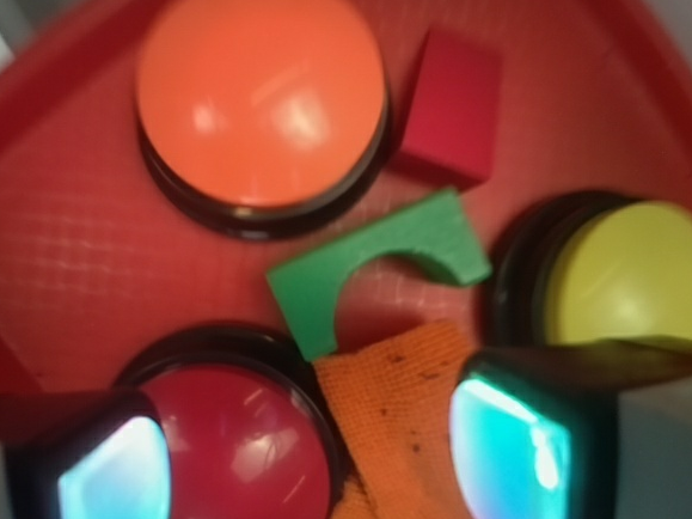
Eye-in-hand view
Any green block in view?
=> Yes.
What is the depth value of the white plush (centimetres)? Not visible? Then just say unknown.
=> unknown
Give the depth of the point at <19, 79> relative to the camera. [centimetres]
=> 11.8 centimeters.
Need depth of the point at <258, 322> from the camera. [centimetres]
=> 13.6 centimeters.
